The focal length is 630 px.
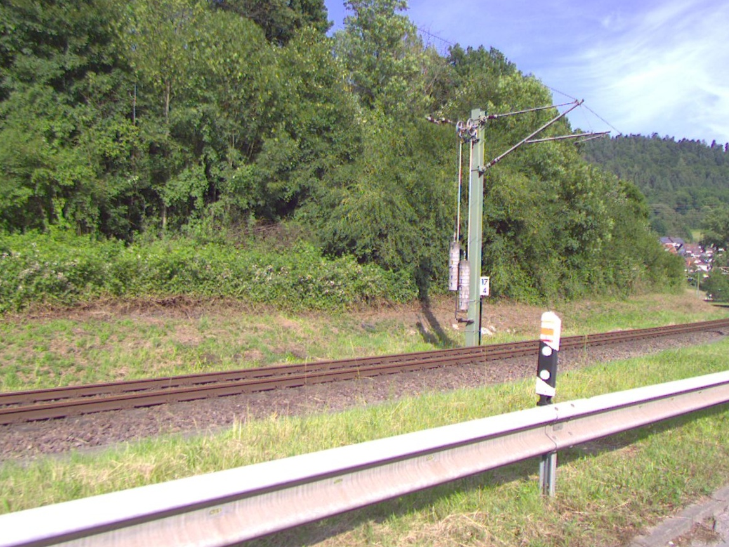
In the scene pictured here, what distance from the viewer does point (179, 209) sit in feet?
112

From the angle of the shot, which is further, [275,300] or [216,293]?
[275,300]

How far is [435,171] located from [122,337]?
835 inches

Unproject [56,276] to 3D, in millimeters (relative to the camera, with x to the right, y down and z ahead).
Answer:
(-8023, 87, 15919)

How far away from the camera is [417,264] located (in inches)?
1161

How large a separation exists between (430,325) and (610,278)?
96.5 ft

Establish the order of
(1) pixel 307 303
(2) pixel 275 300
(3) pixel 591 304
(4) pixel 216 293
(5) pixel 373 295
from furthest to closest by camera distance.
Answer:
(3) pixel 591 304 → (5) pixel 373 295 → (1) pixel 307 303 → (2) pixel 275 300 → (4) pixel 216 293

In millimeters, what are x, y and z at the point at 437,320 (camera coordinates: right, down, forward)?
(3098, 1925, 27126)

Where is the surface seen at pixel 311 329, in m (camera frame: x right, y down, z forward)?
(-1.74, 1.76, 20.40)

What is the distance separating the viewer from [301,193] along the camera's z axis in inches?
1316

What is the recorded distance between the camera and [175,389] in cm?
824

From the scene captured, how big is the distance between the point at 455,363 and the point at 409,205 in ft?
58.8

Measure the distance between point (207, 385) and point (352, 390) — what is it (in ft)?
7.98

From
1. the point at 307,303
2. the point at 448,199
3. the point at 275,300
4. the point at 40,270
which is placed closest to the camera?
the point at 40,270

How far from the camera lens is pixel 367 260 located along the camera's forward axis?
99.9 feet

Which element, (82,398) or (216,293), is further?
(216,293)

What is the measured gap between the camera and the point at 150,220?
115 feet

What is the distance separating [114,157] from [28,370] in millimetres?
22367

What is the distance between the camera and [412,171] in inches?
1254

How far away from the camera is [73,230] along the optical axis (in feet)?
89.1

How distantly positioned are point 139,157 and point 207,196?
15.1 feet

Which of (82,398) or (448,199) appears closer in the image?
(82,398)

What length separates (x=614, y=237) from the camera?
50.3 m
